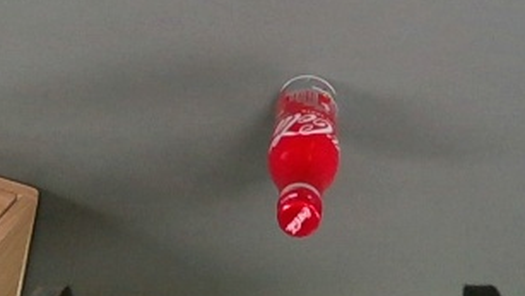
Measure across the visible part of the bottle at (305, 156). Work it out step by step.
True size ≈ 5.0 cm
Edge pixels: (267, 156), (339, 156)
Size in the image = 339 - 267 = 72 px
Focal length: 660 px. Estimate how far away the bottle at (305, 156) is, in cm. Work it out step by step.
Distance = focal length × true size / size in the image = 660 × 5.0 / 72 = 45.8 cm
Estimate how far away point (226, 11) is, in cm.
55.1
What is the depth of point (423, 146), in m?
0.588
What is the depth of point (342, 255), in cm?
62.8
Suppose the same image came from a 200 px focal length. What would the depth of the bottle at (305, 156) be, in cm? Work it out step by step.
Distance = focal length × true size / size in the image = 200 × 5.0 / 72 = 13.9 cm
